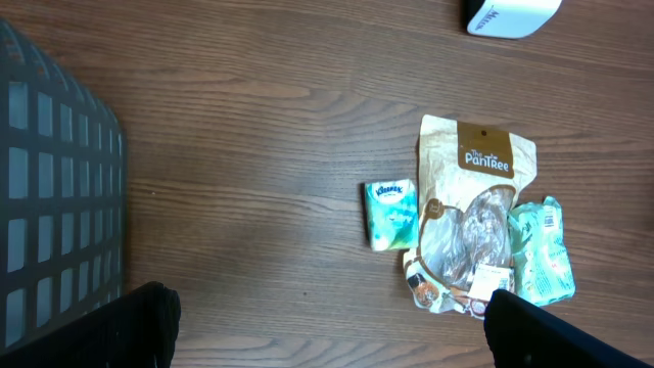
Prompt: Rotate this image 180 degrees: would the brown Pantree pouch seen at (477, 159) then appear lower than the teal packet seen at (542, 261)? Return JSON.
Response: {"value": "yes"}

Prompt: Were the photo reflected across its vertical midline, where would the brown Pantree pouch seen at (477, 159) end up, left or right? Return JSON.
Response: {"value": "left"}

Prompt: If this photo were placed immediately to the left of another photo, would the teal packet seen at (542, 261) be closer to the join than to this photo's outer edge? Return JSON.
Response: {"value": "yes"}

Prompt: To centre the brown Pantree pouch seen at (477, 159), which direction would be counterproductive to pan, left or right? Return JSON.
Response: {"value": "left"}

